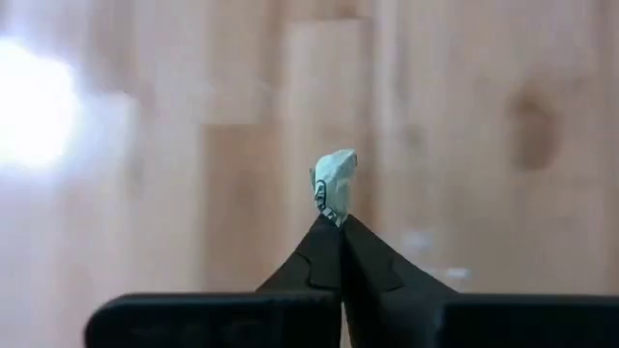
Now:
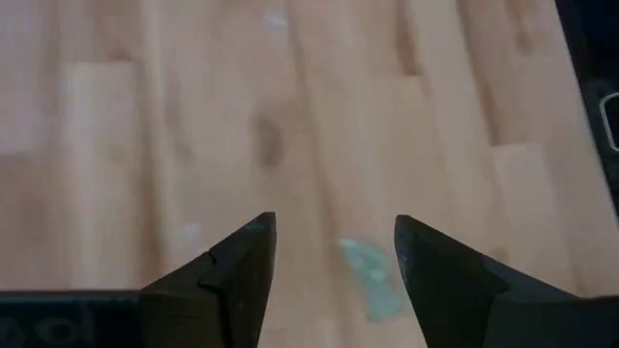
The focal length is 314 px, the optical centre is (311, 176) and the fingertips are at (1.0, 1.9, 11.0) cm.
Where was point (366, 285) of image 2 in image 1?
out of view
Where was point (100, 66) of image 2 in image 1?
[322, 25]
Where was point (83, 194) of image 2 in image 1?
[292, 178]
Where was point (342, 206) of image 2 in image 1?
out of view
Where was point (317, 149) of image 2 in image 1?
[610, 147]
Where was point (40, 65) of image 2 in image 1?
[261, 26]
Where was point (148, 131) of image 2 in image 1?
[370, 109]
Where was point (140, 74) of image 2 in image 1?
[367, 36]
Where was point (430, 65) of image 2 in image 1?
out of view
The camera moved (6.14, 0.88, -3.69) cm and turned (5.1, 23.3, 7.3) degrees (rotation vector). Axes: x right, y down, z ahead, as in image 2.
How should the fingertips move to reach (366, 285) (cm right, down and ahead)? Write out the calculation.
Same point in image 1: out of view, so can't triangulate
Depth by eye ≈ 19.7 cm
Right of the camera = (x - centre x) × depth / focal length = (366 - 311) × 19.7 / 314 = 3.5 cm
Down from the camera = (y - centre y) × depth / focal length = (285 - 176) × 19.7 / 314 = 6.8 cm
Offset = (right, down, depth) - fingertips = (3.5, 6.8, 19.7) - (1.0, 1.9, 11.0) = (2.5, 4.9, 8.7) cm
Would closing now pinch that exact spot? no
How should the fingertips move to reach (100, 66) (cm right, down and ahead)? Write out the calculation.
Same point in image 1: (322, 25)
Lens distortion: small
Corrected for the turn = (322, 25) rotated by (-5.1, -23.3, -7.3) degrees = (172, 56)
Parallax in x = 172 - 100 = 72 px
Pixels from centre = 172 - 311 = -139 px
Depth = (focal length × move right - pixels from centre × move ahead) / parallax = (314 × 6.14 - (-139) × (-3.69)) / 72 = (1927.96 - 512.91) / 72 = 1415.05 / 72 = 19.7 cm
Right of the camera ≈ -13.5 cm
Down from the camera ≈ -7.0 cm
Offset = (right, down, depth) - fingertips = (-13.5, -7.0, 19.7) - (1.0, 1.9, 11.0) = (-14.5, -8.9, 8.7) cm
Would closing now pinch that exact spot? no
